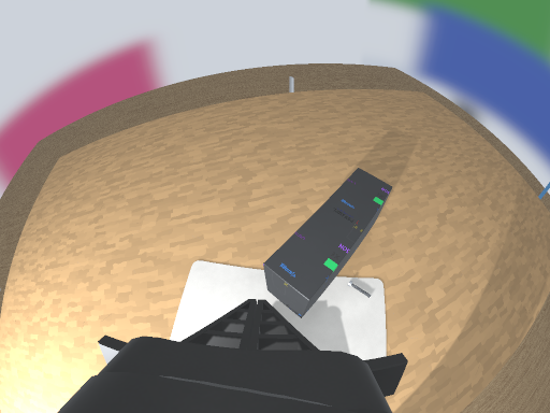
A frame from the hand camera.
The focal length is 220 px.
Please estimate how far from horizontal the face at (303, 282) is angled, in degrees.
0 deg.
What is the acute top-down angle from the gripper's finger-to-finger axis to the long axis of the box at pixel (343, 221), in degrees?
48 deg.
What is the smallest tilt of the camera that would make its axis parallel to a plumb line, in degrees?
40 deg.
